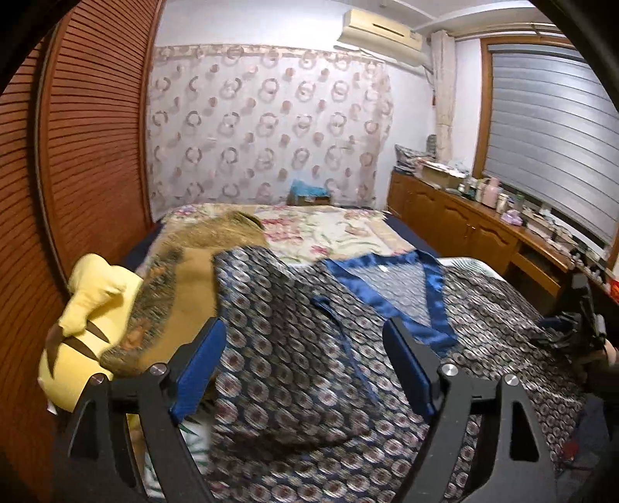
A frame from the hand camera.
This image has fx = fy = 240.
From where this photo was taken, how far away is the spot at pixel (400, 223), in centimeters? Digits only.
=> 148.3
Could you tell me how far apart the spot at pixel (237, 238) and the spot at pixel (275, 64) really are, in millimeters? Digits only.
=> 2015
